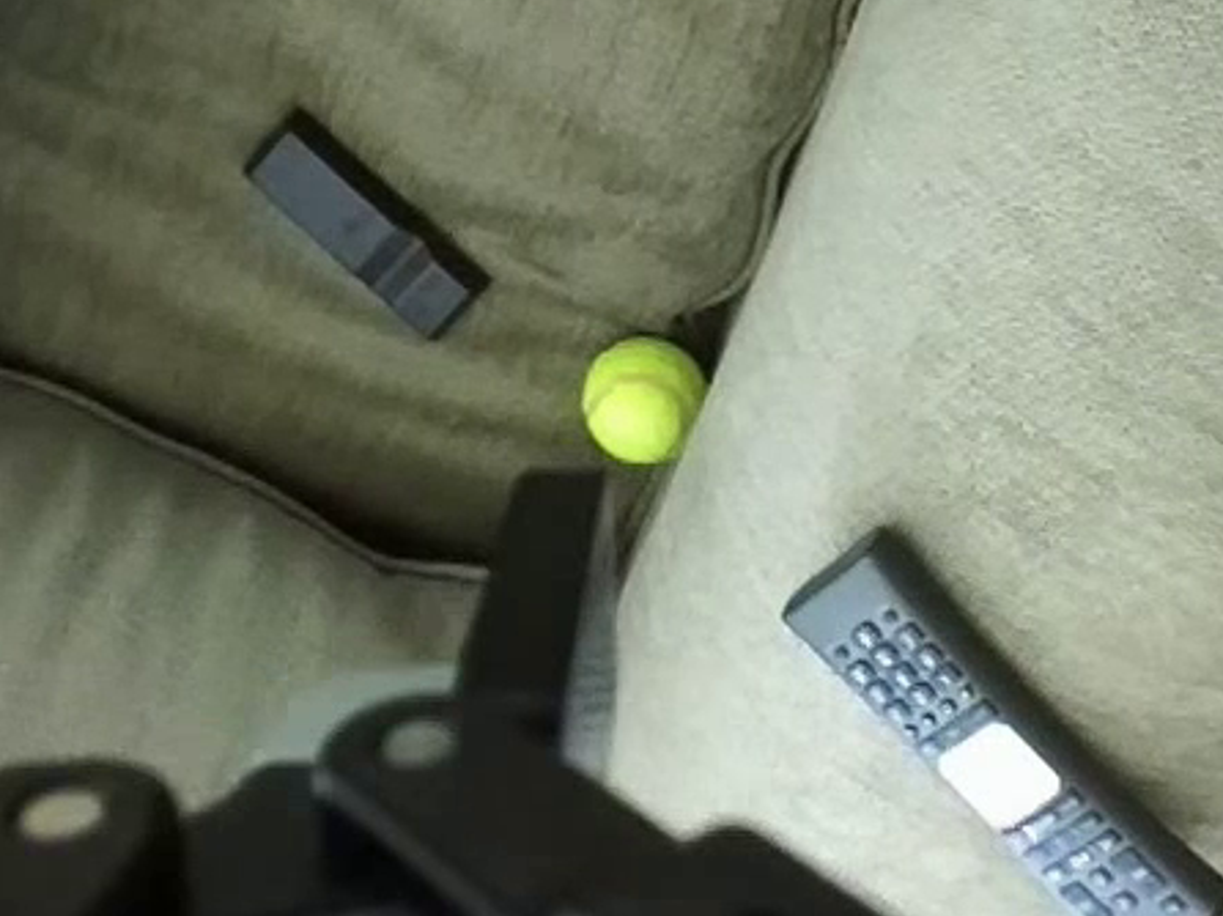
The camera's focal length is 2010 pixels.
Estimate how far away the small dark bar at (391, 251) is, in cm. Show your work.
Real span ≈ 12.5 cm
Edges: (266, 136), (461, 316)
Span in pixels = √((461 − 266)² + (316 − 136)²) = 265 px
Distance = focal length × real span / span in pixels = 2010 × 12.5 / 265 = 94.8 cm
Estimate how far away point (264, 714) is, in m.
0.89
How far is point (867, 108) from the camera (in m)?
0.76
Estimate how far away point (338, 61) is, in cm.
94.5
